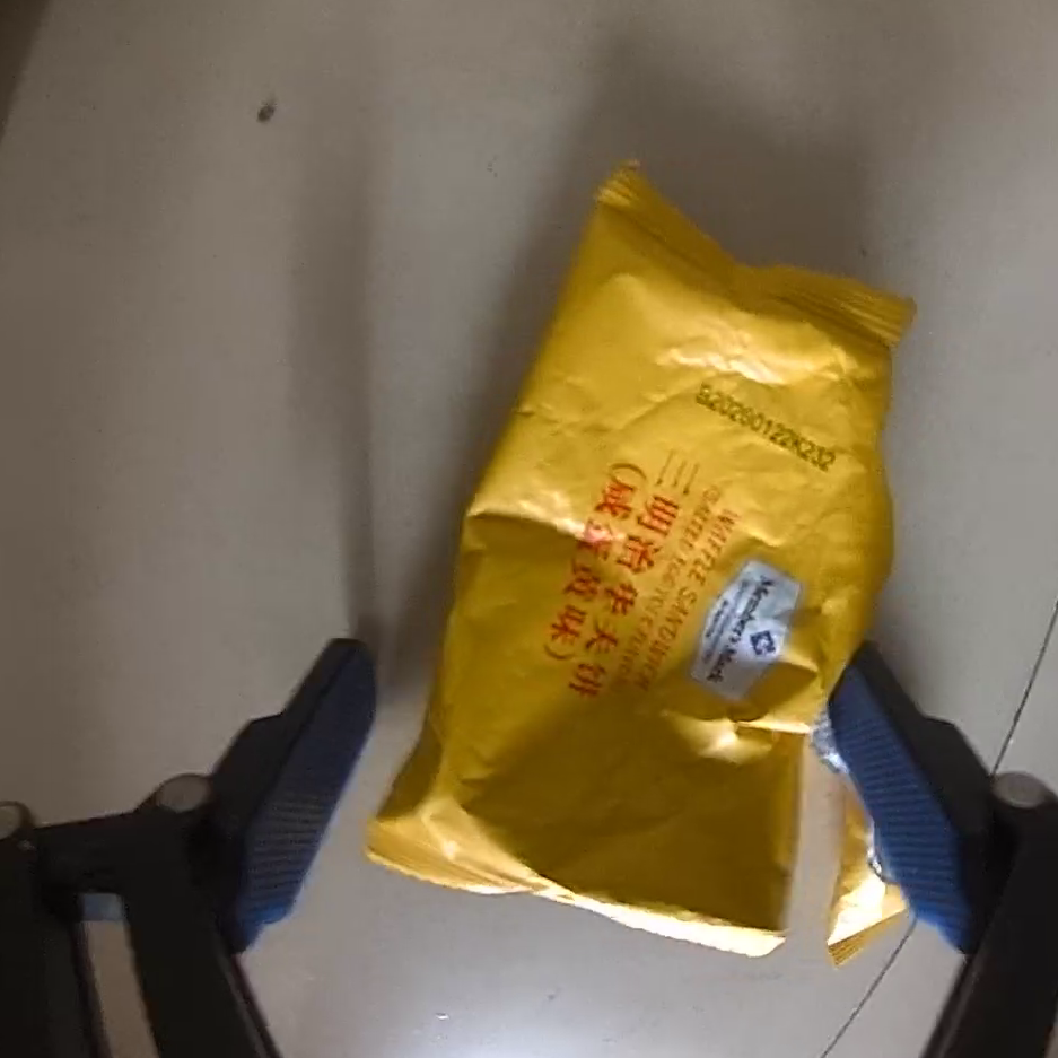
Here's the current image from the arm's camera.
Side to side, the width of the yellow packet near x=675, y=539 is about 6.0 centimeters.
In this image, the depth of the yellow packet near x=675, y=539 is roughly 9.3 centimeters.
